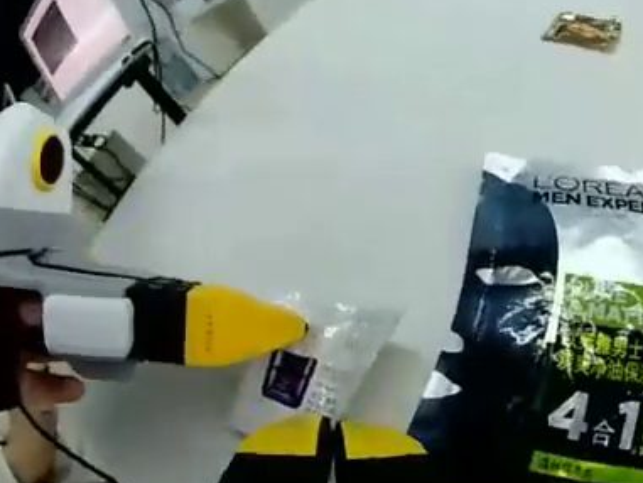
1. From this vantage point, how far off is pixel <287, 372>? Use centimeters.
13.6 centimeters
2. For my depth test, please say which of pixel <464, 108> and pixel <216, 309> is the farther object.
Pixel <464, 108>
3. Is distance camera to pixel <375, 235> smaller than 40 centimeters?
Yes
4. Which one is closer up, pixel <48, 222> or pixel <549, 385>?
Pixel <549, 385>
